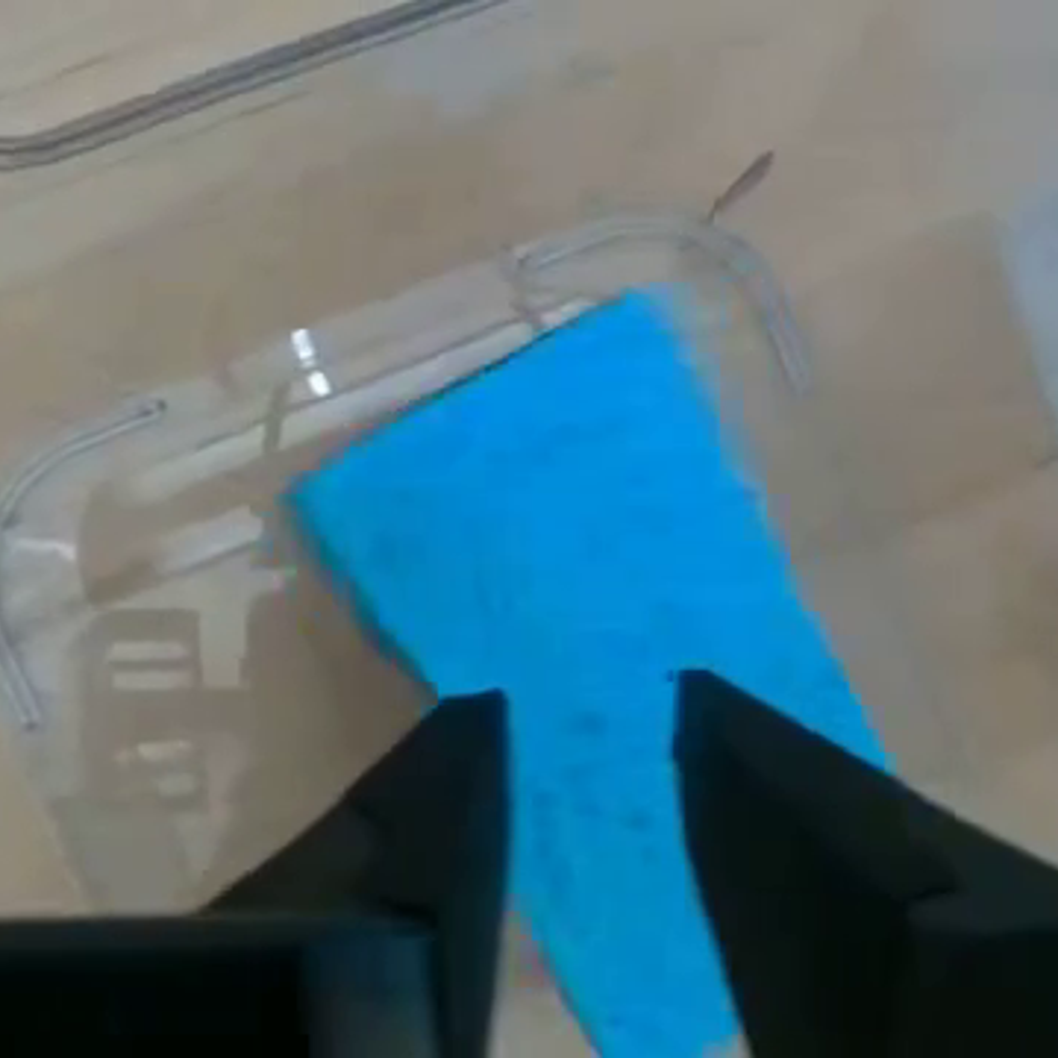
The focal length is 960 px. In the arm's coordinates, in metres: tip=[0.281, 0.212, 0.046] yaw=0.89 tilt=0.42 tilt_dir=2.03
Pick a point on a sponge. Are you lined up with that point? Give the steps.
Sponge: pixel (571, 530)
Where the gripper would land: (526, 678)
Error right in the image ≈ 0.007 m
Error up in the image ≈ 0.022 m
Image right, in the arm's axes = (cos(yaw), sin(yaw)) = (cos(0.89), sin(0.89)) = (0.629, 0.777)
Image up, in the arm's axes = (-sin(yaw), cos(yaw)) = (-0.777, 0.629)
Move = error right × image right + error up × image up = 0.007 × (0.629, 0.777) + 0.022 × (-0.777, 0.629) = (-0.013, 0.019) m
New position = tip + move = (0.281, 0.212) + (-0.013, 0.019) = (0.268, 0.231) m
Length of the move = √((-0.013)² + 0.019²) = 0.023 m
Lined up (within 0.02 m)? 0.023 ≥ 0.02, so no
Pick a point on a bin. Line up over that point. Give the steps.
Bin: pixel (48, 589)
Where the gripper would land: (526, 678)
Error right in the image ≈ -0.073 m
Error up in the image ≈ 0.013 m
Image right, in the arm's axes = (cos(yaw), sin(yaw)) = (cos(0.89), sin(0.89)) = (0.629, 0.777)
Image up, in the arm's axes = (-sin(yaw), cos(yaw)) = (-0.777, 0.629)
Move = error right × image right + error up × image up = -0.073 × (0.629, 0.777) + 0.013 × (-0.777, 0.629) = (-0.056, -0.049) m
New position = tip + move = (0.281, 0.212) + (-0.056, -0.049) = (0.225, 0.163) m
Length of the move = √((-0.056)² + (-0.049)²) = 0.074 m
Lined up before moving (within 0.02 m)? 0.074 ≥ 0.02, so no
